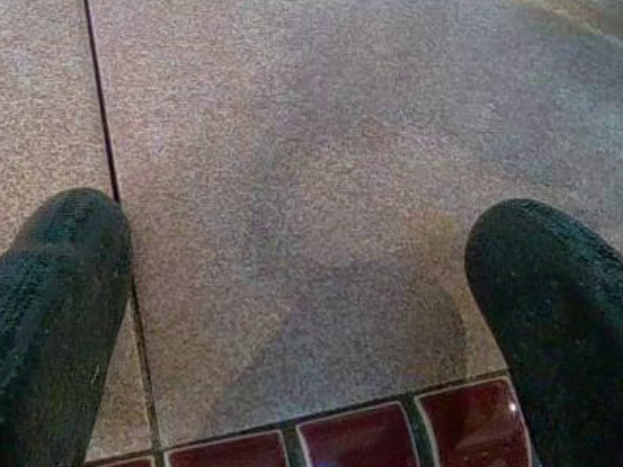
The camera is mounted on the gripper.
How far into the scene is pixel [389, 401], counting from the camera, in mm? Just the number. 100
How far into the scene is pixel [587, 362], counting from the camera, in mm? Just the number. 76
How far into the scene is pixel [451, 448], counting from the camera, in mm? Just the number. 100
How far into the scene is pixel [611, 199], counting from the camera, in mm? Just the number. 136
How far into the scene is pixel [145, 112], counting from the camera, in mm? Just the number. 123
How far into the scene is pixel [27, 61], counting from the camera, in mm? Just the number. 125
